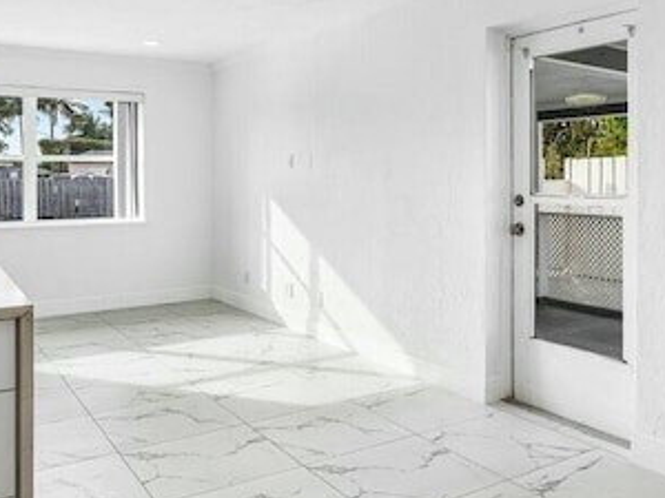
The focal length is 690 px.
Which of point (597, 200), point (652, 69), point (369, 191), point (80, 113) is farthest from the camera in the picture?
point (80, 113)

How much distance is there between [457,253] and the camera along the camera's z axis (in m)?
3.92

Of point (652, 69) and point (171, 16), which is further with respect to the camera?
point (171, 16)

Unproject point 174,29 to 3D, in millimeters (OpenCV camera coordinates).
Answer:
(-1220, -1718, 5376)

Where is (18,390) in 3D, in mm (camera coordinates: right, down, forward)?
(-876, 390, 2098)

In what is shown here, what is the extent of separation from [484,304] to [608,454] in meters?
0.99

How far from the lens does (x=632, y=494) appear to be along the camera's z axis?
2.74 m

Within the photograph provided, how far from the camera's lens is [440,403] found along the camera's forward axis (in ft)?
12.7

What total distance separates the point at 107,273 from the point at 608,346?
4.82 metres

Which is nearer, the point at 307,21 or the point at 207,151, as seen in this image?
the point at 307,21

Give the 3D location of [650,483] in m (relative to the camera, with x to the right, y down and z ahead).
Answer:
(1.30, 0.95, 2.83)

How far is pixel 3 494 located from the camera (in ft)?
6.91

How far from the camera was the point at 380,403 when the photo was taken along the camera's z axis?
3932 mm

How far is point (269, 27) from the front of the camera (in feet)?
17.2

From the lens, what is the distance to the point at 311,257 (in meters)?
5.46

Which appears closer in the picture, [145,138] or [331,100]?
[331,100]

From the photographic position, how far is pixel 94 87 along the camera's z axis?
6.49 meters

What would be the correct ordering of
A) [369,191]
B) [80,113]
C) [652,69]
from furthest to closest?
[80,113]
[369,191]
[652,69]

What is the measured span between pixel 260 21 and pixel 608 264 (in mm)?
3115

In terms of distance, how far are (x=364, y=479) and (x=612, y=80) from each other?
213 cm

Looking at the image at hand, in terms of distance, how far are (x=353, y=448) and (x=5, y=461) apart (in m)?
1.63

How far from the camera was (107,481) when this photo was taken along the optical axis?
122 inches

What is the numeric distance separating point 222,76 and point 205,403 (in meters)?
3.79
